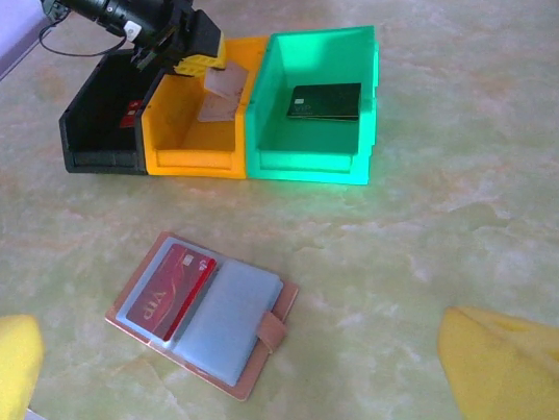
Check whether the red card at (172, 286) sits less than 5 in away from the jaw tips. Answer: No
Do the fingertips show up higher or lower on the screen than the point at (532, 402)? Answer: Higher
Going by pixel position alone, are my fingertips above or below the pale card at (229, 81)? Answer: Below
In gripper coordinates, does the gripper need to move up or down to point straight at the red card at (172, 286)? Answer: down
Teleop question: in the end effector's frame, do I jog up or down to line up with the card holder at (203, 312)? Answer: down
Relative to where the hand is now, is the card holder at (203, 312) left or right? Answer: left
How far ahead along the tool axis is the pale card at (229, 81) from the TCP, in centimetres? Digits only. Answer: 42.3
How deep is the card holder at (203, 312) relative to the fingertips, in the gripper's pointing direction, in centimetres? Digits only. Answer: 20.5
